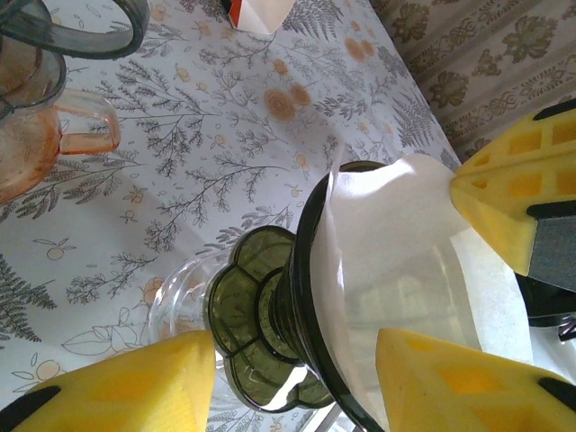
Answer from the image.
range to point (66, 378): 6.7 cm
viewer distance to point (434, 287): 14.4 cm
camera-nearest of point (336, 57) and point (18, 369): Point (18, 369)
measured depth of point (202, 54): 33.8 cm
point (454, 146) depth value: 67.3 cm
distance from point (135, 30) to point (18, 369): 18.6 cm
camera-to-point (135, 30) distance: 12.6 cm
